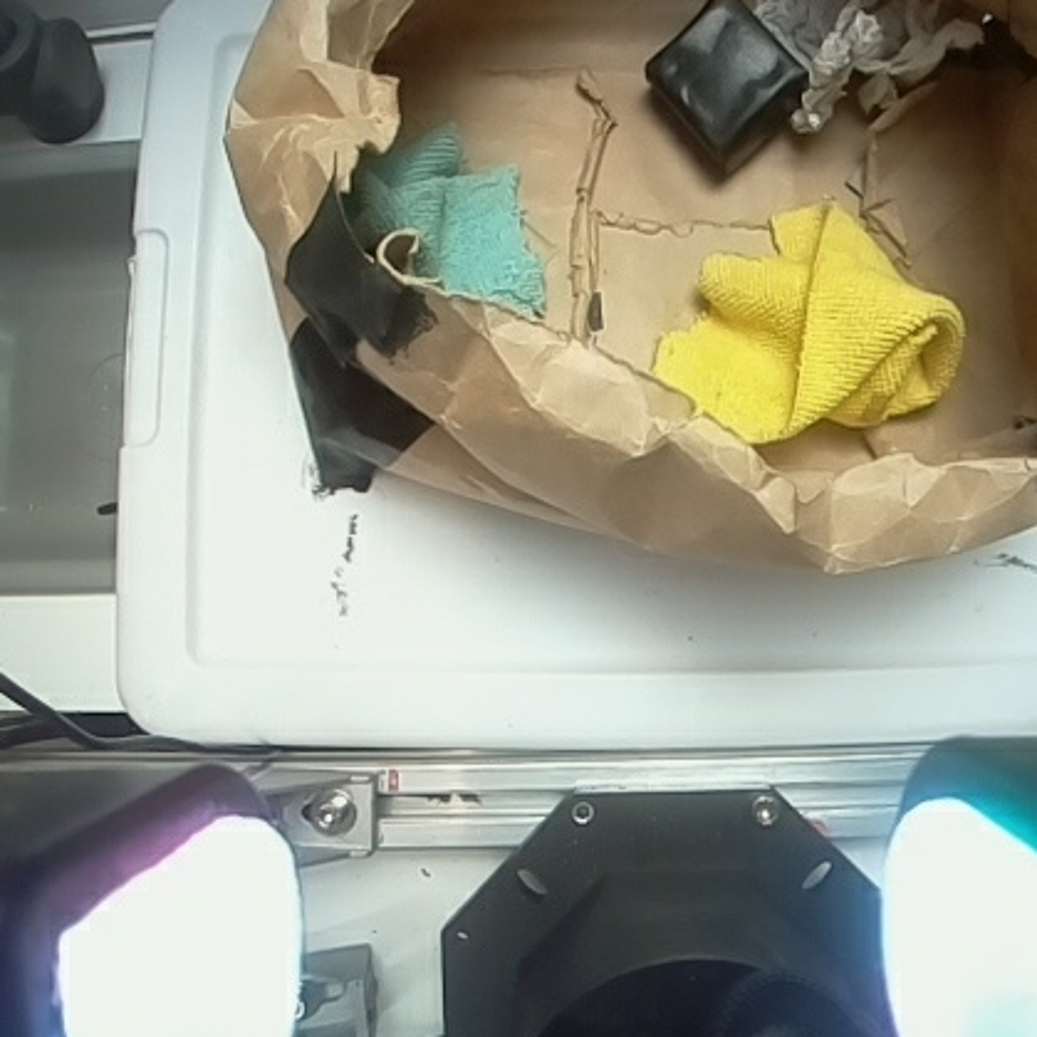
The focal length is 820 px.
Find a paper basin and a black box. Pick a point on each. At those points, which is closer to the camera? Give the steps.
Paper basin: at (555, 404), depth ≈ 18.1 cm
Black box: at (723, 73), depth ≈ 27.8 cm
Comparison: 18.1 < 27.8
Closer to the camera: paper basin
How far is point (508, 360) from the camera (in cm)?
18.1
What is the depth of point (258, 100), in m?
0.21
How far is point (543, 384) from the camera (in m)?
0.18
